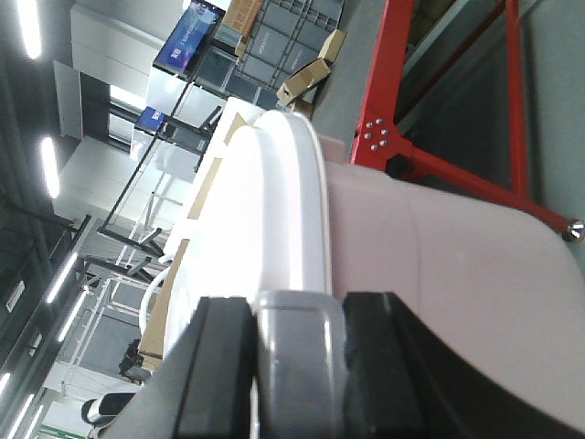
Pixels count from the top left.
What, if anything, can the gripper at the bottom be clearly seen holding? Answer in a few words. Nothing that's clear to see
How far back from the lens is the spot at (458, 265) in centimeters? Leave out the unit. 22.8
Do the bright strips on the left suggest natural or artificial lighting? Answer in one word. Artificial
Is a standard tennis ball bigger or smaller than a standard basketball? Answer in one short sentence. A tennis ball is smaller than a basketball.
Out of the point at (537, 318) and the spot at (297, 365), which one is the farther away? point at (537, 318)
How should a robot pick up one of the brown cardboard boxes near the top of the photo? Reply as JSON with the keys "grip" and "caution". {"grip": "hold it firmly on two opposite sides", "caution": "avoid squeezing hard enough to crush the cardboard"}
